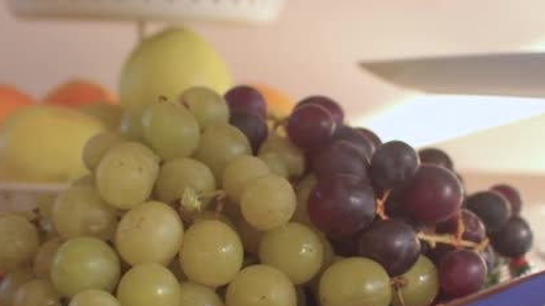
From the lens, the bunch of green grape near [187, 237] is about 0.480 m away.
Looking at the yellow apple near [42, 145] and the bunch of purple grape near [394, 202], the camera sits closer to the bunch of purple grape.
